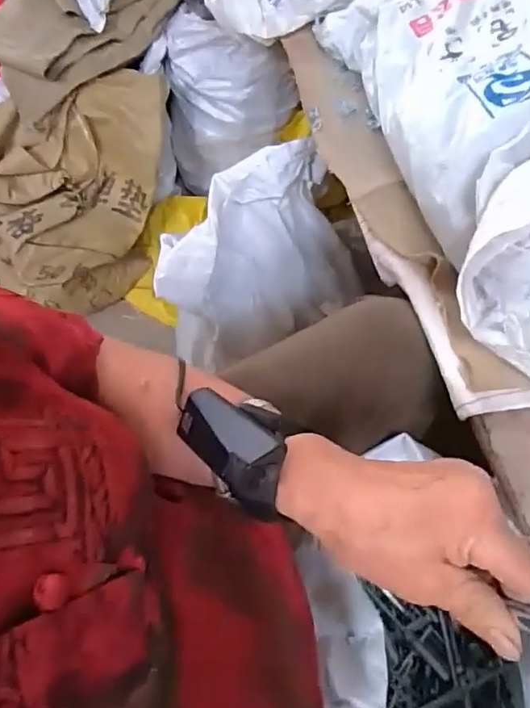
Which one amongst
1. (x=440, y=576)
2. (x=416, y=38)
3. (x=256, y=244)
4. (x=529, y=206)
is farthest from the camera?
(x=256, y=244)

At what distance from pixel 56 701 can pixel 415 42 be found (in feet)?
2.146

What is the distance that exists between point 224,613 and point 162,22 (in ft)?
3.086

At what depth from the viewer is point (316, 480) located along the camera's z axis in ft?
1.014

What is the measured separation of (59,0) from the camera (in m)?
0.891

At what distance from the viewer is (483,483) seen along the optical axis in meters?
0.289

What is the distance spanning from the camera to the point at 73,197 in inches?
37.65

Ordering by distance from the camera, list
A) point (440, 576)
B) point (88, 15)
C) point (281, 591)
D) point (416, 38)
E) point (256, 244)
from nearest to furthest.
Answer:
point (440, 576) → point (281, 591) → point (416, 38) → point (256, 244) → point (88, 15)

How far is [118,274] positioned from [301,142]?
46.7cm

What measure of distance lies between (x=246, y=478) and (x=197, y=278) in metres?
0.521

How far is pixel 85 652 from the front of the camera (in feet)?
0.751

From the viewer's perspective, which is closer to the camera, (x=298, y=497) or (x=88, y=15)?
(x=298, y=497)

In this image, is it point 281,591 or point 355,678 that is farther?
point 355,678

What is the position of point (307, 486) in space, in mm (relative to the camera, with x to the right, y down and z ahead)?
(23, 70, 310)

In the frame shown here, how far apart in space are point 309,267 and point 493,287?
37.7cm

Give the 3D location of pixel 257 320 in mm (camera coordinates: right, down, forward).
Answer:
(-10, -51, 786)

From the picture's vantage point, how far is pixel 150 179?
0.942 m

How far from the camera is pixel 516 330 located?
450 millimetres

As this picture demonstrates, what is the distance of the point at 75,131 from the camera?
0.881 metres

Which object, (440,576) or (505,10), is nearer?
(440,576)

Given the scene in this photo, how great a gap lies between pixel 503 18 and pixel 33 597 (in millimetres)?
646

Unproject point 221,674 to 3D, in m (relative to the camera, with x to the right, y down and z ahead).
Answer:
(-0.025, 0.180, 0.339)

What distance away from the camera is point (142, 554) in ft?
0.869
